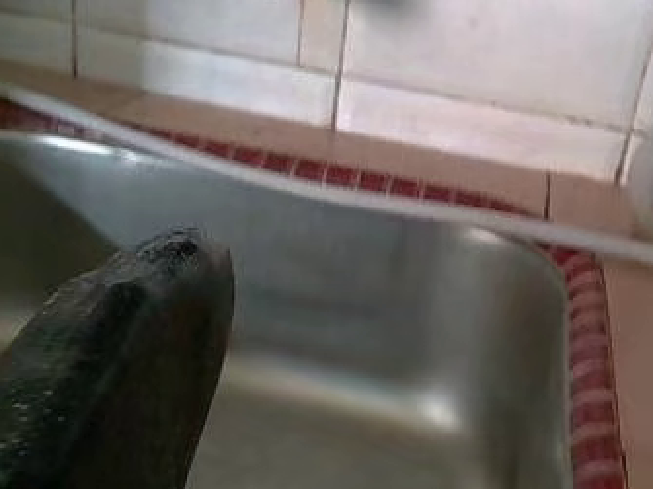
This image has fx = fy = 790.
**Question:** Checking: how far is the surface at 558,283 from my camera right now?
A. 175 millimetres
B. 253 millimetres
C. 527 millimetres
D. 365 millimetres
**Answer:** D

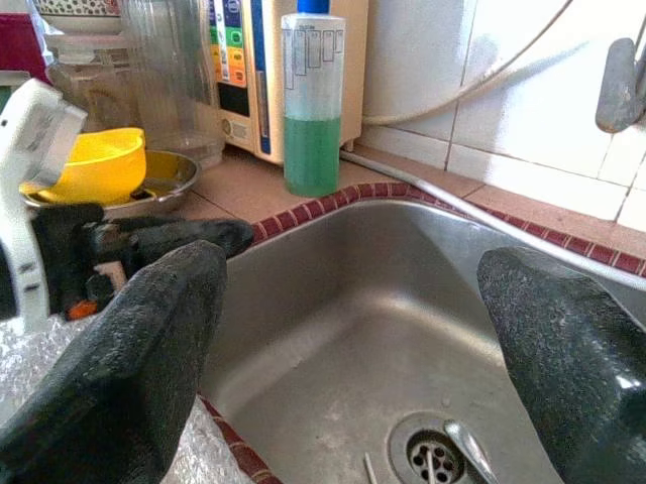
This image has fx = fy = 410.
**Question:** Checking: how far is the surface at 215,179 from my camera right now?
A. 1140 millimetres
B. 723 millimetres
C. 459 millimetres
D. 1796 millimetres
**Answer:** C

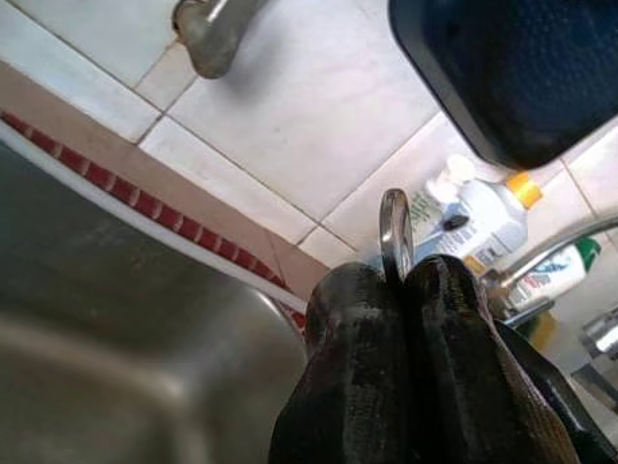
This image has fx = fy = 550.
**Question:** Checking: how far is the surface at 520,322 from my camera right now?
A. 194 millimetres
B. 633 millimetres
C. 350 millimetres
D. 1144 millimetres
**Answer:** B

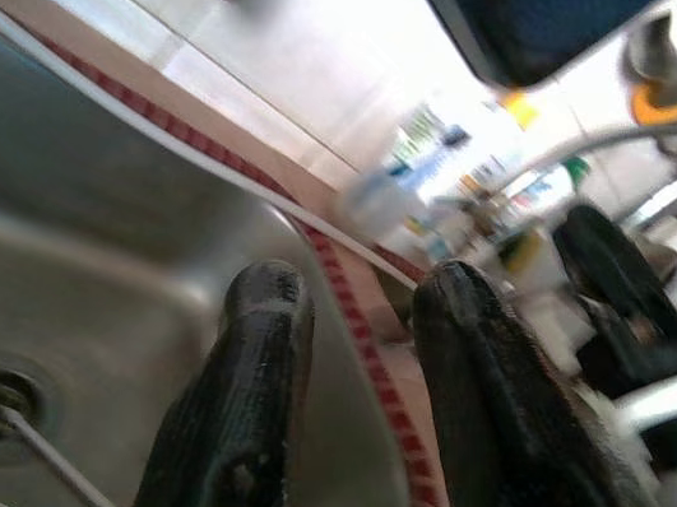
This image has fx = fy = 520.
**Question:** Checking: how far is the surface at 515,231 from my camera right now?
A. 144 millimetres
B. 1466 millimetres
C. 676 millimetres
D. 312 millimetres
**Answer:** C

